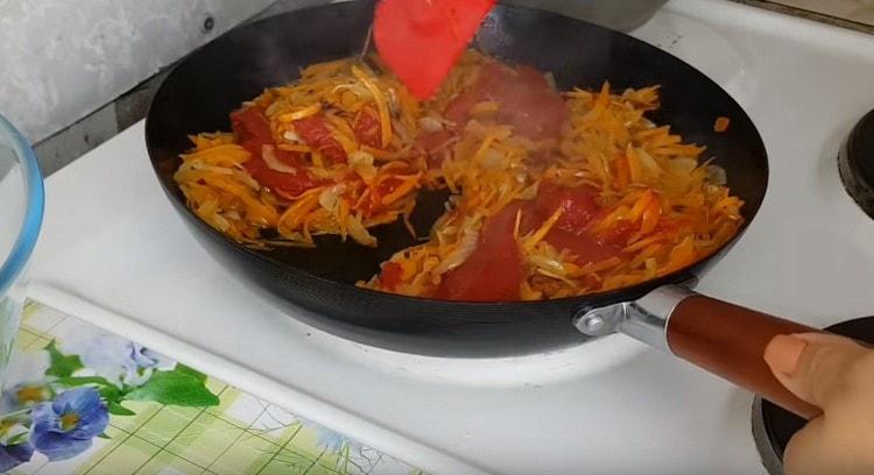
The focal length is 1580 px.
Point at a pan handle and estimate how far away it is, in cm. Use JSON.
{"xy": [703, 337], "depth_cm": 61.6}
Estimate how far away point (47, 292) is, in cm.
72.2
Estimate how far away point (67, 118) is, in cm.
82.2
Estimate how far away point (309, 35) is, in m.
0.868
